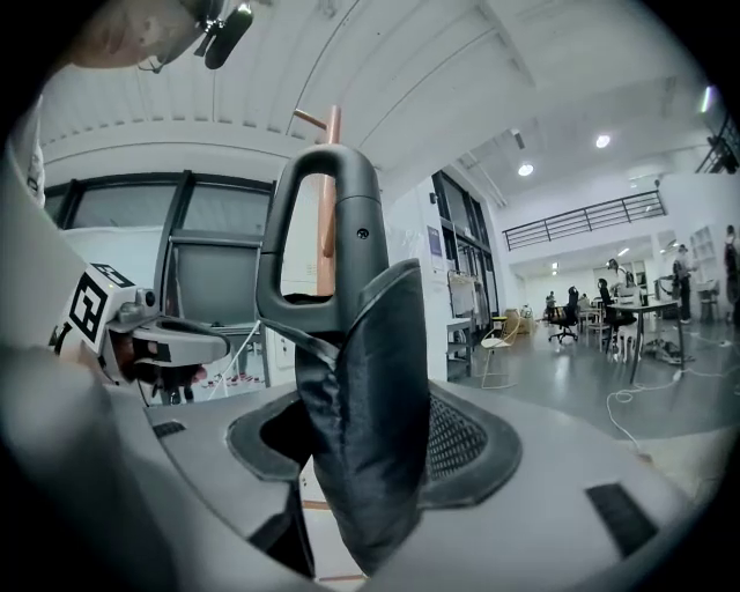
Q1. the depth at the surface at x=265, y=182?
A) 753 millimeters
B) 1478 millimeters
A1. B)

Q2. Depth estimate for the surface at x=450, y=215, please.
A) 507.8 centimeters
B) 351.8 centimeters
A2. B)

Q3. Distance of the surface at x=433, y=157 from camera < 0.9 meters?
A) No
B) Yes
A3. A)

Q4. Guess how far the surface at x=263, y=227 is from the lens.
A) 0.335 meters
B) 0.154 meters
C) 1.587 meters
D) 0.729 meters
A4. C)

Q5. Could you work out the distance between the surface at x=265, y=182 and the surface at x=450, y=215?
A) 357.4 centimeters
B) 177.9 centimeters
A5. A)

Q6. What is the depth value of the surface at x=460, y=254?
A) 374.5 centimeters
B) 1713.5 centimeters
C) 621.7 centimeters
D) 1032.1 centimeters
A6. A)

